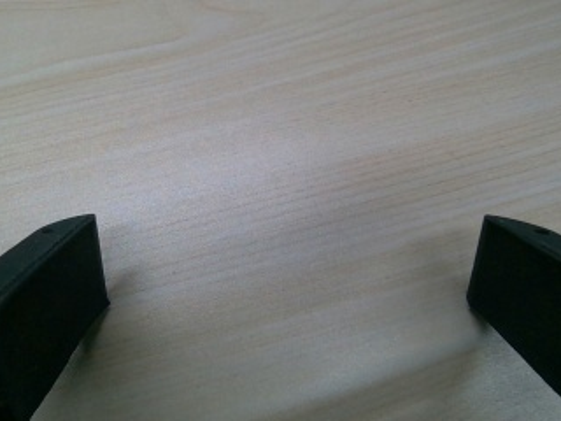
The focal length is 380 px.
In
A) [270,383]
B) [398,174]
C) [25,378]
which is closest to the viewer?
[25,378]

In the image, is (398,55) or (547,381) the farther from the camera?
(398,55)

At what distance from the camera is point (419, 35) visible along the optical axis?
0.147m

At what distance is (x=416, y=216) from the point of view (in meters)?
0.117

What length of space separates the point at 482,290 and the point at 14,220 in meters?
0.128

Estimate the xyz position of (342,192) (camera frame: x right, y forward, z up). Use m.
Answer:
(0.019, 0.119, 0.006)

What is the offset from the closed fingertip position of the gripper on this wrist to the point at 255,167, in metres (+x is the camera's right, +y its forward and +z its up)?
(-0.009, 0.006, 0.021)

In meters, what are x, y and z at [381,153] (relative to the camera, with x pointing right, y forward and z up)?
(0.032, 0.125, 0.018)

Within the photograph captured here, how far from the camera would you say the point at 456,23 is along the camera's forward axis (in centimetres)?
15.0

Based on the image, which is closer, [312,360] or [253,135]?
[312,360]

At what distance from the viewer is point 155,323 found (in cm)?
10.0

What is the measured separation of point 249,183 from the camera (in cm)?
11.8

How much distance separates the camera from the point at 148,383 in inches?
3.73

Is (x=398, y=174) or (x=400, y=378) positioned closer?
(x=400, y=378)

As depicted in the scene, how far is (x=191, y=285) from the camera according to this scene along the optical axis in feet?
0.344

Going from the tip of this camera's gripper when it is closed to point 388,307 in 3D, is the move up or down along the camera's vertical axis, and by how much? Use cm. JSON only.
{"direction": "down", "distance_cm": 1.9}

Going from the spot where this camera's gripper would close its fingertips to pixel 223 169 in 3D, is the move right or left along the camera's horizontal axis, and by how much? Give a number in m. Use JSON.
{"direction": "left", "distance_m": 0.019}

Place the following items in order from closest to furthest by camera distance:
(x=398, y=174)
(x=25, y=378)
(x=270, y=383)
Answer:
(x=25, y=378)
(x=270, y=383)
(x=398, y=174)

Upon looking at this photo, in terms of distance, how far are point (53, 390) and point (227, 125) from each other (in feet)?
0.295

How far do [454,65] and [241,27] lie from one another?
79mm

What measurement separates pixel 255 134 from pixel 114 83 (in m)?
0.054

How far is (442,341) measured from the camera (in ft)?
0.341

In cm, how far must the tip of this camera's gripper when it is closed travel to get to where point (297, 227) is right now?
0.4

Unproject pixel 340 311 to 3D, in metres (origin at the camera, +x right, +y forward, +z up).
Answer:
(0.016, 0.105, -0.027)

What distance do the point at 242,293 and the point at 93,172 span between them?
0.061m

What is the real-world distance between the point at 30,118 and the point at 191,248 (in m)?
0.073

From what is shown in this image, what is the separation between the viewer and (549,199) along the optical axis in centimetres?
12.2
